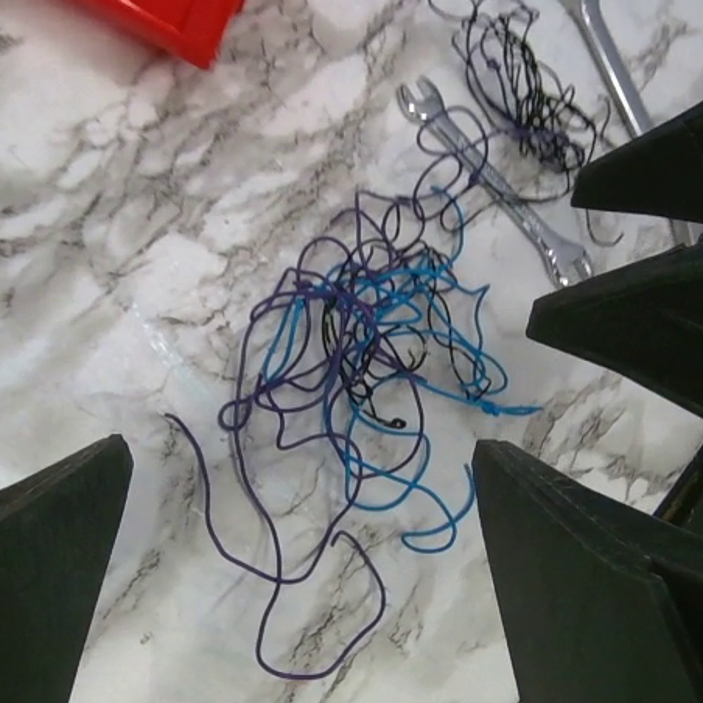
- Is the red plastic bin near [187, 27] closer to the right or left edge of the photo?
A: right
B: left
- B
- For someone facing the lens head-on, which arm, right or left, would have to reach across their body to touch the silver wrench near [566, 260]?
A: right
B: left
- A
